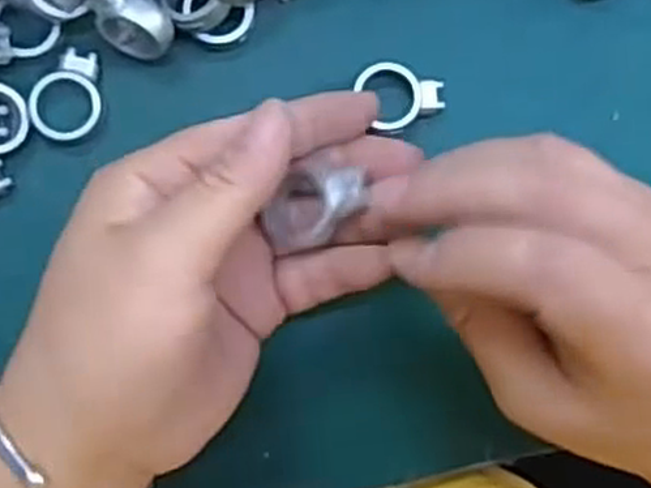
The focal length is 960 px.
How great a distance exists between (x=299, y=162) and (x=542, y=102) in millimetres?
120

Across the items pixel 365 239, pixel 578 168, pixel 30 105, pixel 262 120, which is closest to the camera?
pixel 578 168

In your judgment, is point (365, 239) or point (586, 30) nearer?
point (365, 239)

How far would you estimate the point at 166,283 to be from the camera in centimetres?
25.4

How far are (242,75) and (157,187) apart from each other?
0.326 ft

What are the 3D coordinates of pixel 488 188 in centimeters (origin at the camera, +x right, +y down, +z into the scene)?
(4.1, -1.4, 23.7)

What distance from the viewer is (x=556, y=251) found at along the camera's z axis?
223mm

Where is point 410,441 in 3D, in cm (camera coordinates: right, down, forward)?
(3.2, 7.4, 36.0)

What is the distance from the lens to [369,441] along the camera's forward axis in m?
0.360

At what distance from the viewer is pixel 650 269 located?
229 millimetres

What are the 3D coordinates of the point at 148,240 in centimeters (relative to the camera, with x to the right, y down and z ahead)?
(-4.6, -0.1, 25.4)

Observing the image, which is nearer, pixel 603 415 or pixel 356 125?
pixel 603 415

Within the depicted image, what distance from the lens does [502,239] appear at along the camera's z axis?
0.225 meters

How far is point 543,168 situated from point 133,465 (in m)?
0.142

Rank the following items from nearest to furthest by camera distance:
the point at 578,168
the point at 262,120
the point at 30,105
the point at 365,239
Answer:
1. the point at 578,168
2. the point at 262,120
3. the point at 365,239
4. the point at 30,105

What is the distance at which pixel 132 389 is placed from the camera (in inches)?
10.15

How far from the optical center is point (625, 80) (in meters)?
0.362

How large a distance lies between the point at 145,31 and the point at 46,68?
43mm

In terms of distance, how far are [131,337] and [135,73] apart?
139 mm

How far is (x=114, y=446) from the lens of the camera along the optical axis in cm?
26.8

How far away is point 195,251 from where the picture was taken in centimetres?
25.7

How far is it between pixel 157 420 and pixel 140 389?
0.056ft

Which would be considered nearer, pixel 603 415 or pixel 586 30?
pixel 603 415
